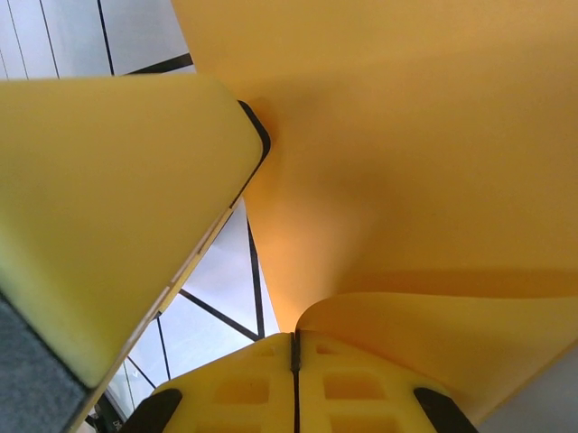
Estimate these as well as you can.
- From the camera, how far is the paper at column 406, row 162 in millimeters?
- 73 mm
- hey which is further back, the point at column 266, row 172 or the point at column 482, row 351
- The point at column 266, row 172
- For this image, determine the depth of the point at column 153, row 33. Report lengths in millimeters.
- 133 mm
- So how far away from us is the point at column 420, row 306 in this picture in millimeters?
- 74 mm
- If I'm looking through this camera, how far away is the point at column 312, row 74 in millimeters?
- 84 mm
- How far apart, point to point, are the point at column 275, row 312 and the paper at column 406, row 162 in millimeters?
- 68 mm
- What distance is there between the point at column 482, row 351 and the point at column 420, row 306 in millimeters?
- 14 mm
